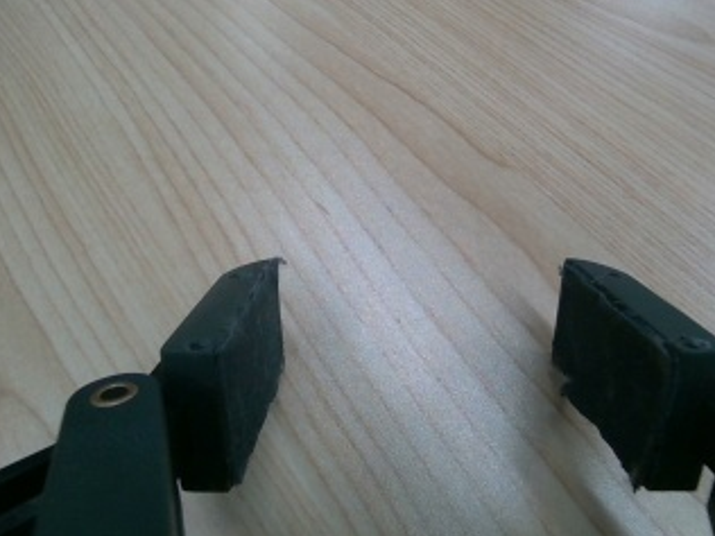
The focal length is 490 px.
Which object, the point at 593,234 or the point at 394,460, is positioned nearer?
the point at 394,460

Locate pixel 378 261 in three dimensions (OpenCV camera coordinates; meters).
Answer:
(0.005, -0.002, 0.119)

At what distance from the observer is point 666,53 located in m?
0.154

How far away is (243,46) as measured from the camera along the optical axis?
0.163 m

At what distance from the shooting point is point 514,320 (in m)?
0.110

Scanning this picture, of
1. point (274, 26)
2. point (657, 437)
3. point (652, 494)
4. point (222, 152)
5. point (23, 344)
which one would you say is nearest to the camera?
point (657, 437)

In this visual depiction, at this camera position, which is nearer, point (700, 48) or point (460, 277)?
point (460, 277)

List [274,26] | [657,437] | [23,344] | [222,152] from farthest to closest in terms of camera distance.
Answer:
[274,26] → [222,152] → [23,344] → [657,437]

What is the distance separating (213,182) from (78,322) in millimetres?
48

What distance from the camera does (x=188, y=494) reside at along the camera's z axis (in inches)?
3.61

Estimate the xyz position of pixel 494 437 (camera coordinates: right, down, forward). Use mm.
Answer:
(28, 34, 97)

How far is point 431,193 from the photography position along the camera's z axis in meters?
0.129

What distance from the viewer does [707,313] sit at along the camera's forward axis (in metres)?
0.109

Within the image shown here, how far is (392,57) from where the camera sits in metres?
0.157

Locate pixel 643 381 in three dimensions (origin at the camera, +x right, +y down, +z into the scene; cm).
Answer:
(3.9, 1.6, 6.6)

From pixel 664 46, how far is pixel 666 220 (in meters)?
0.073

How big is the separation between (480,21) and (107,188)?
0.426 ft

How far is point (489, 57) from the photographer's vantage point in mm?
156

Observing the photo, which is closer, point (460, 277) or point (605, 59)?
point (460, 277)

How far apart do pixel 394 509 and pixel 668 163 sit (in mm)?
115

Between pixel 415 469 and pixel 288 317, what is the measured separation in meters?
0.042

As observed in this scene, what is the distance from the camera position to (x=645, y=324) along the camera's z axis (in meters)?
0.067

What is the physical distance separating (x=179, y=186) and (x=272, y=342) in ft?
0.216
